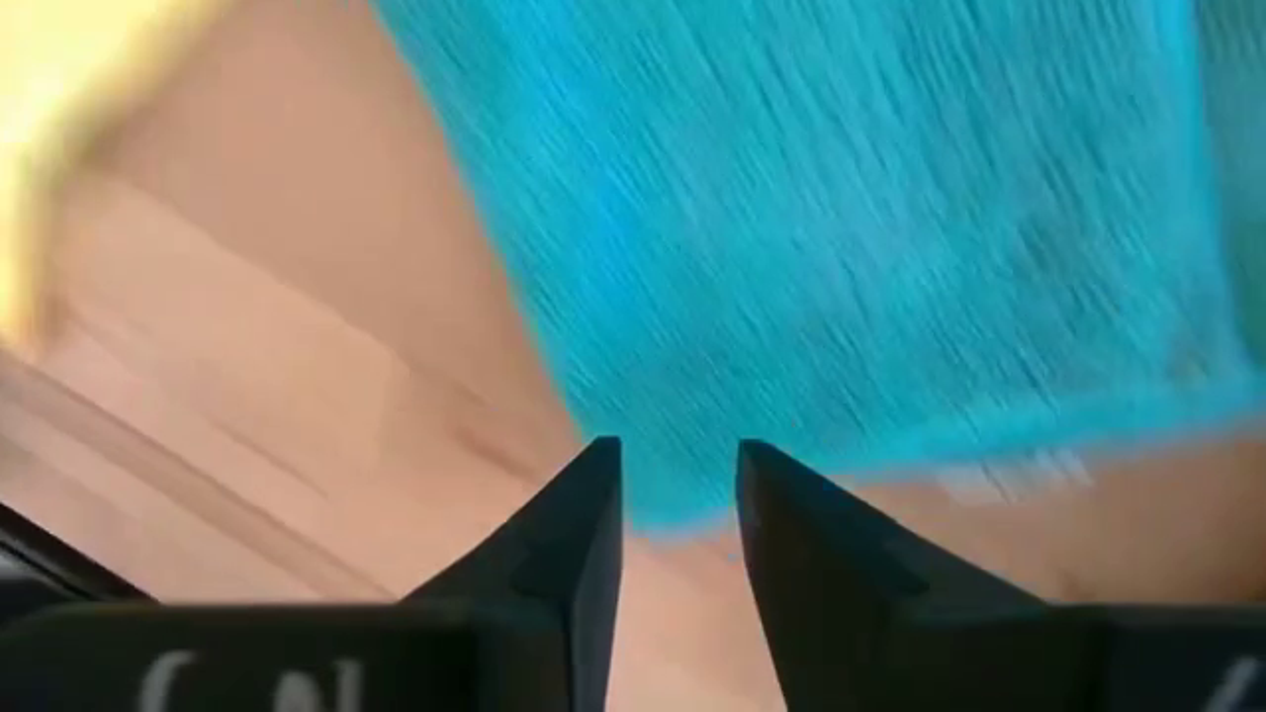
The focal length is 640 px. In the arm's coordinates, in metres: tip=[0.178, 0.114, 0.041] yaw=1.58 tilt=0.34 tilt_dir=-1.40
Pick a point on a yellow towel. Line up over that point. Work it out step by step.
Yellow towel: pixel (90, 50)
Going straight down, the gripper lands at: (747, 347)
Error right in the image ≈ -0.186 m
Error up in the image ≈ 0.067 m
Image right, in the arm's axes = (cos(yaw), sin(yaw)) = (cos(1.58), sin(1.58)) = (-0.009, 1.000)
Image up, in the arm's axes = (-sin(yaw), cos(yaw)) = (-1.000, -0.009)
Move = error right × image right + error up × image up = -0.186 × (-0.009, 1.000) + 0.067 × (-1.000, -0.009) = (-0.065, -0.187) m
New position = tip + move = (0.178, 0.114) + (-0.065, -0.187) = (0.113, -0.073) m
Distance to move = √((-0.065)² + (-0.187)²) = 0.198 m
Already lined up (within 0.02 m)? 0.198 ≥ 0.02, so no
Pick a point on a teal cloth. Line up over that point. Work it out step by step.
Teal cloth: pixel (877, 218)
Going straight down, the gripper lands at: (747, 347)
Error right in the image ≈ 0.025 m
Error up in the image ≈ 0.033 m
Image right, in the arm's axes = (cos(yaw), sin(yaw)) = (cos(1.58), sin(1.58)) = (-0.009, 1.000)
Image up, in the arm's axes = (-sin(yaw), cos(yaw)) = (-1.000, -0.009)
Move = error right × image right + error up × image up = 0.025 × (-0.009, 1.000) + 0.033 × (-1.000, -0.009) = (-0.033, 0.025) m
New position = tip + move = (0.178, 0.114) + (-0.033, 0.025) = (0.145, 0.139) m
Distance to move = √((-0.033)² + 0.025²) = 0.041 m
Already lined up (within 0.02 m)? 0.041 ≥ 0.02, so no
